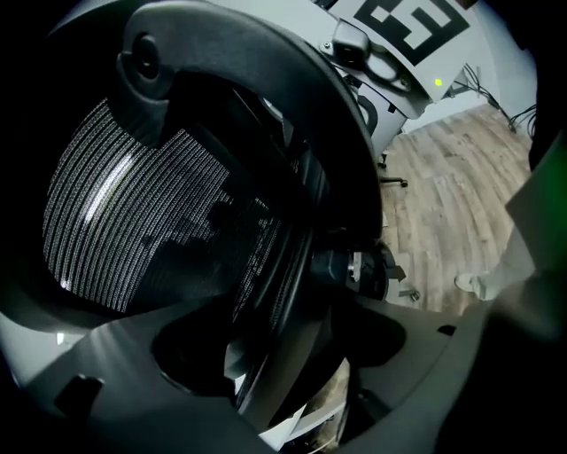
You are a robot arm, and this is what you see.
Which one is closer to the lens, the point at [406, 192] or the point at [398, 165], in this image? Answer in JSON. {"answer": "point at [406, 192]"}
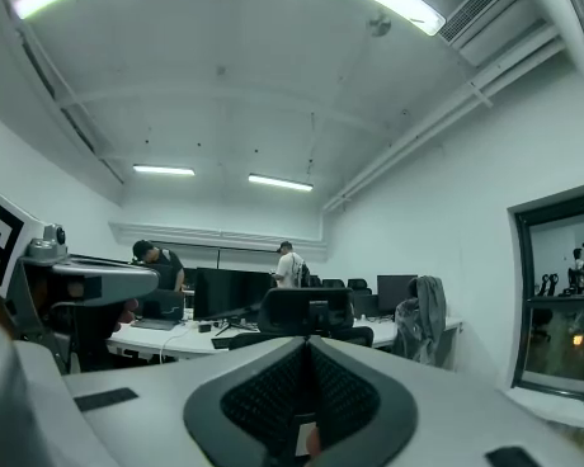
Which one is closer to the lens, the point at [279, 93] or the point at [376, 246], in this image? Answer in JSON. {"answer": "point at [279, 93]"}
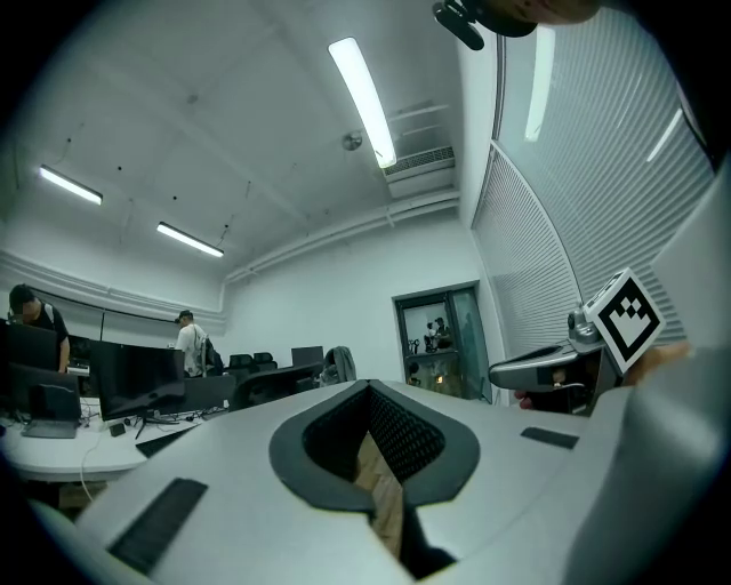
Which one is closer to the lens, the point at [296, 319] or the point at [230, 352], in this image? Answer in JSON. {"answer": "point at [296, 319]"}
